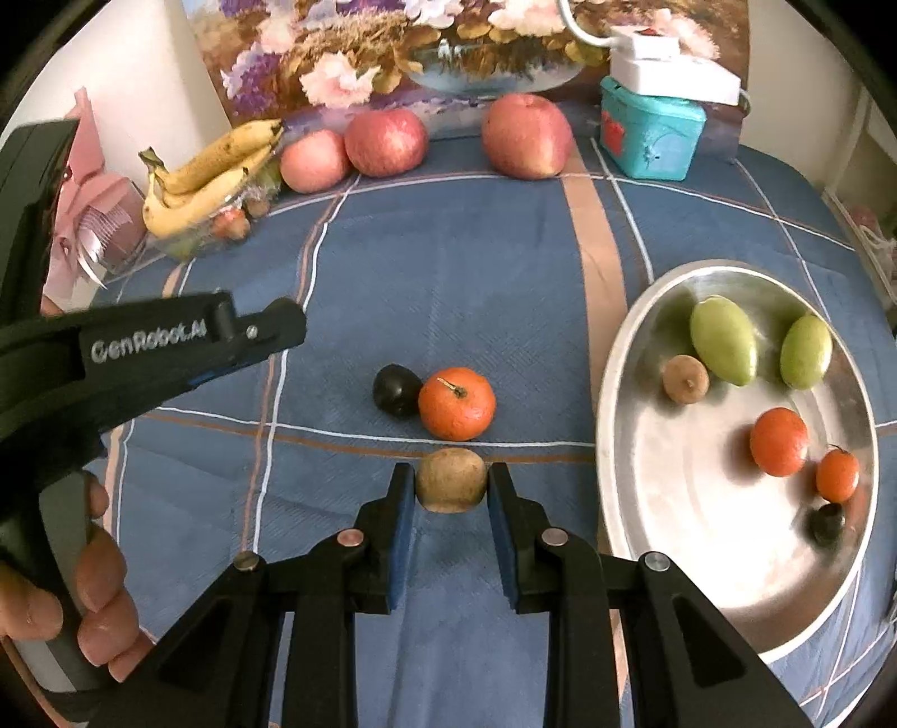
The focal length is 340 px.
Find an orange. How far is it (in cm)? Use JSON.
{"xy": [456, 402], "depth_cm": 15.2}
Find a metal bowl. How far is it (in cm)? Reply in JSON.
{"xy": [683, 489], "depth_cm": 13.9}
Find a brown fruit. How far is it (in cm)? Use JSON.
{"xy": [687, 382], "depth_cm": 13.9}
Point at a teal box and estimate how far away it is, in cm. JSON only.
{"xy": [649, 135], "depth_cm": 17.9}
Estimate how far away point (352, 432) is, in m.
0.182
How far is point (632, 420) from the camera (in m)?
0.150
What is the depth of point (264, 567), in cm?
6.3
